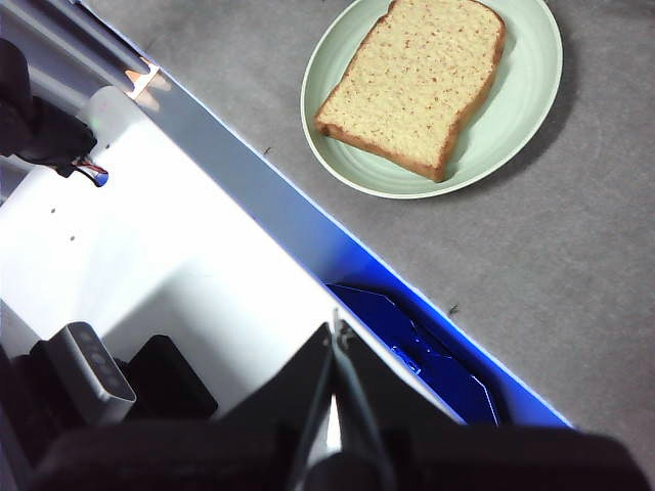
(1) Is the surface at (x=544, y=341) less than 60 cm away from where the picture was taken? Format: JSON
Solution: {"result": true}
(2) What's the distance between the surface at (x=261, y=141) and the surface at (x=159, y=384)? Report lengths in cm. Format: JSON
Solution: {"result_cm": 22.8}
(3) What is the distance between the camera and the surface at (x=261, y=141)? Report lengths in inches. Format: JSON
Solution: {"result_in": 16.7}
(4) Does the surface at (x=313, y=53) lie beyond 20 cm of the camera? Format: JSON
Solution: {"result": true}
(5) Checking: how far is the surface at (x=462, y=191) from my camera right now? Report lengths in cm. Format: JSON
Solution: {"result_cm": 34.3}
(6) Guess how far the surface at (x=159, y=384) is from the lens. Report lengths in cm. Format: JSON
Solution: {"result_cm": 38.2}
